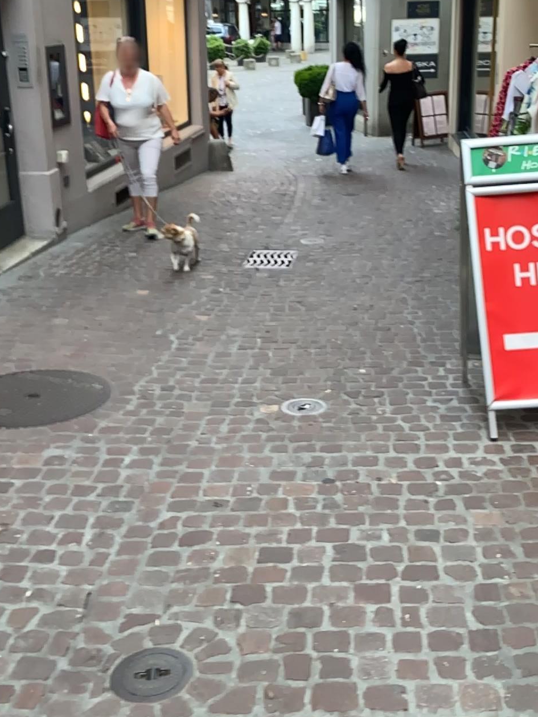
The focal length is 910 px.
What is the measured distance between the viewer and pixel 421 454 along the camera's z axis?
355 cm

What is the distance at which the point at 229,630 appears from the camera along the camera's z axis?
2.57 meters

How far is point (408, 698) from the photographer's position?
226 centimetres

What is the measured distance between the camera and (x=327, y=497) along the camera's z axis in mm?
3253

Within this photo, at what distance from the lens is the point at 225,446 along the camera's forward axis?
3.73 m

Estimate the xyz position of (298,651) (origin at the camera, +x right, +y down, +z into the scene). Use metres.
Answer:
(0.08, 0.76, 2.46)

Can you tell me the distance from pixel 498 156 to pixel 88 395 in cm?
214

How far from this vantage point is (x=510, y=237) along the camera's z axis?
12.0 feet

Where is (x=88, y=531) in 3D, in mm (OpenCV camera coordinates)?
(-598, 571, 3115)

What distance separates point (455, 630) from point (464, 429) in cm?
141

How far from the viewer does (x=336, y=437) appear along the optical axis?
12.3ft

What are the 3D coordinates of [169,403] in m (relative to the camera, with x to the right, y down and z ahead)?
(-0.45, 0.20, 4.20)

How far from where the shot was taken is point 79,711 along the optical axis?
231cm

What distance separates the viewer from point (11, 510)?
327 centimetres
